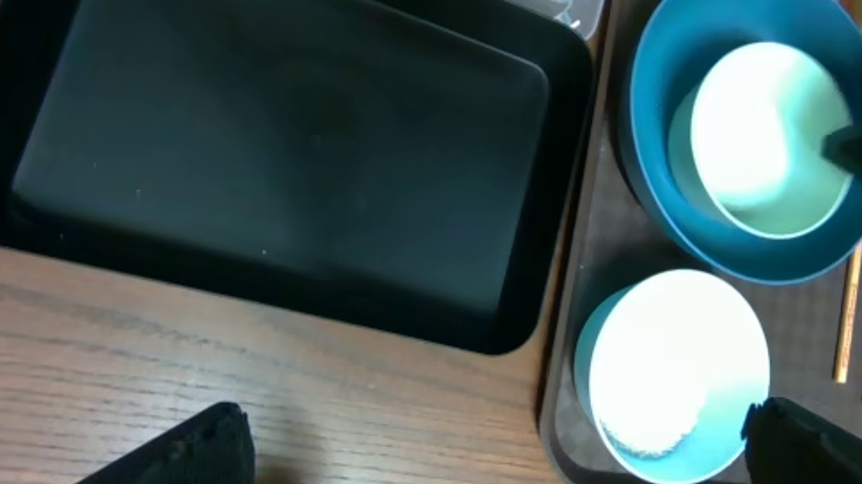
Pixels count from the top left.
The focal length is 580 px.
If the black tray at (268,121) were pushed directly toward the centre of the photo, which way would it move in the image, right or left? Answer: Right.
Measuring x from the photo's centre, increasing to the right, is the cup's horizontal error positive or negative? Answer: Positive.
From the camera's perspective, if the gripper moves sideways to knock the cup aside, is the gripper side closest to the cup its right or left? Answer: Right.
